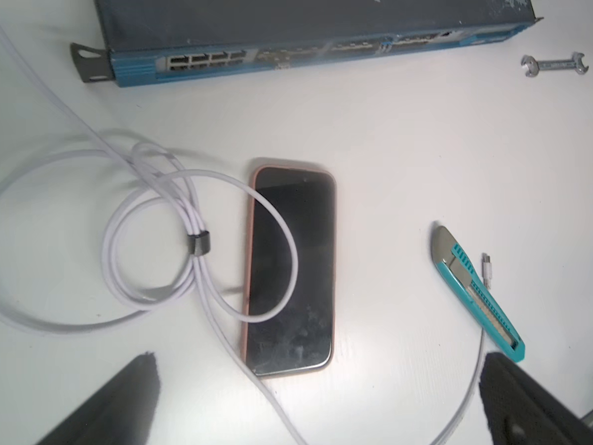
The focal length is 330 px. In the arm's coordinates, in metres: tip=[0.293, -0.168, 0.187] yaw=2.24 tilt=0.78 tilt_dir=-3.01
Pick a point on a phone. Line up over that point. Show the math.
Phone: pixel (287, 345)
Spot straight below the gripper: (216, 292)
Gap right in the image ≈ 0.055 m
Gap up in the image ≈ -0.040 m
Image right, in the arm's axes = (cos(yaw), sin(yaw)) = (cos(2.24), sin(2.24)) = (-0.620, 0.784)
Image up, in the arm's axes = (-sin(yaw), cos(yaw)) = (-0.784, -0.620)
Move = gap right * image right + gap up * image up = 0.055 * (-0.620, 0.784) + (-0.040) * (-0.784, -0.620) = (-0.003, 0.068) m
Goal = tip + move = (0.293, -0.168) + (-0.003, 0.068) = (0.290, -0.100) m
Distance to move = sqrt((-0.003)^2 + 0.068^2) = 0.068 m
Lined up to begin with (within 0.02 m)? 0.068 >= 0.02, so no
